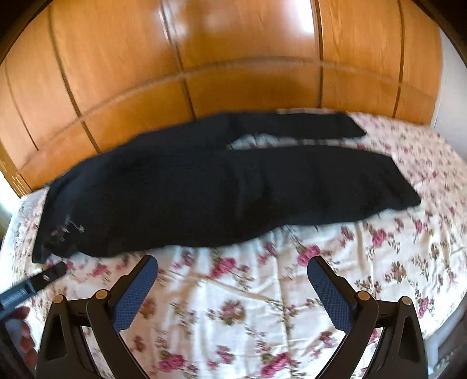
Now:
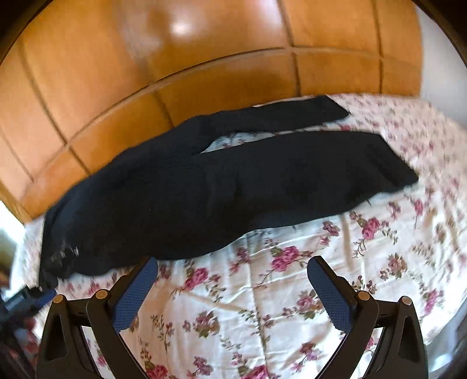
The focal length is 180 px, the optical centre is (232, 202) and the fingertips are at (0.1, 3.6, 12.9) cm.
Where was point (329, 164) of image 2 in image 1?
[347, 177]
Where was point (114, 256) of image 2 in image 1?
[125, 240]
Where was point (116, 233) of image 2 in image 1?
[128, 217]
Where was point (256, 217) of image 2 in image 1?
[284, 215]
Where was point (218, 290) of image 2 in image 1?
[245, 280]
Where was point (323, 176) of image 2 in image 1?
[342, 187]
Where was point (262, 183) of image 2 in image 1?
[288, 185]
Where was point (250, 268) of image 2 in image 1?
[277, 262]
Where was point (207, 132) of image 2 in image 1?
[234, 129]
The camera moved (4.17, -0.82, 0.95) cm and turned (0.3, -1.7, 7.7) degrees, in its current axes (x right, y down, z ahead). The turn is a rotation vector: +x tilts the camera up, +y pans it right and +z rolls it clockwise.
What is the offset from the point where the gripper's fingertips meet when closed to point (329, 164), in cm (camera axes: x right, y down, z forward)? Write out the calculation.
Match in image 1: (347, 177)
Lens distortion: too large to triangulate
Depth ≈ 20.7 cm
Right of the camera ≈ 12.7 cm
Down from the camera ≈ -5.0 cm
From the fingertips = (right, down, depth) - fingertips = (12.7, -5.0, 20.7) - (0.1, 3.6, 12.9) = (12.6, -8.6, 7.8) cm
Between the fingers? no
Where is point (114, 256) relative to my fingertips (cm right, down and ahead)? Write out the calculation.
Match in image 1: (125, 240)
Lens distortion: too large to triangulate
Depth ≈ 20.7 cm
Right of the camera ≈ -16.7 cm
Down from the camera ≈ 7.7 cm
From the fingertips = (right, down, depth) - fingertips = (-16.7, 7.7, 20.7) - (0.1, 3.6, 12.9) = (-16.8, 4.1, 7.8) cm
Between the fingers? no
